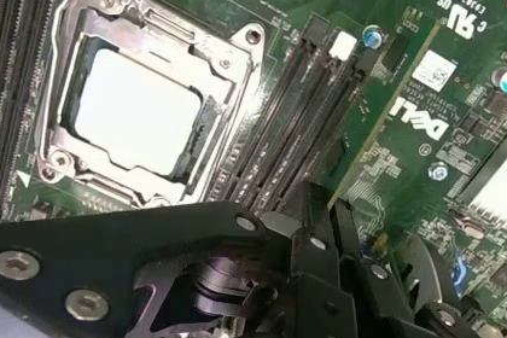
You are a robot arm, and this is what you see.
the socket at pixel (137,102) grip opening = 77 millimeters.
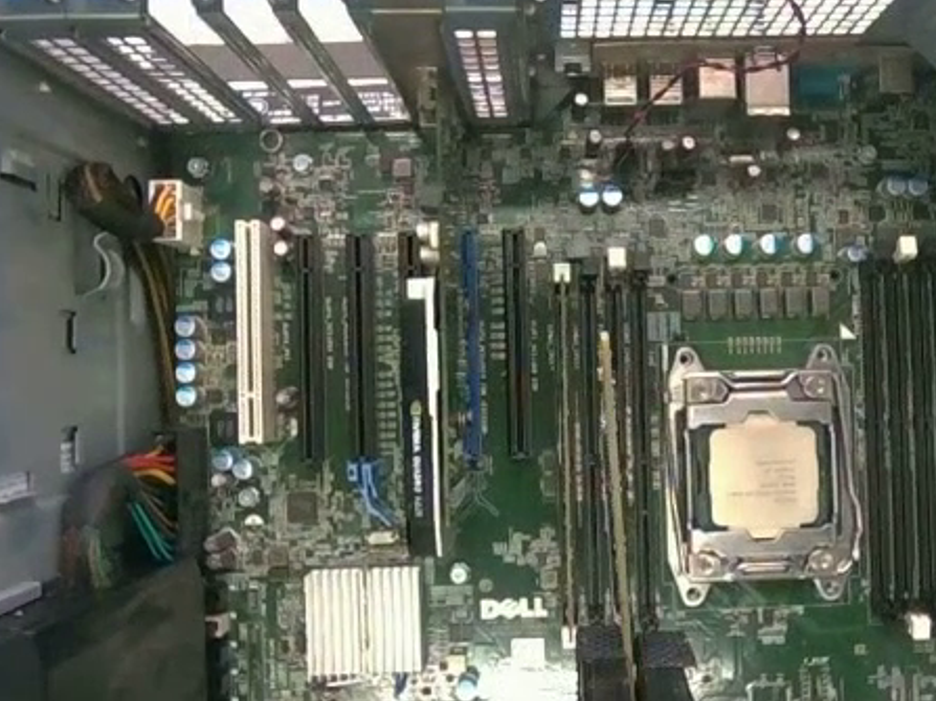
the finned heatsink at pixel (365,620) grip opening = 44 millimeters.
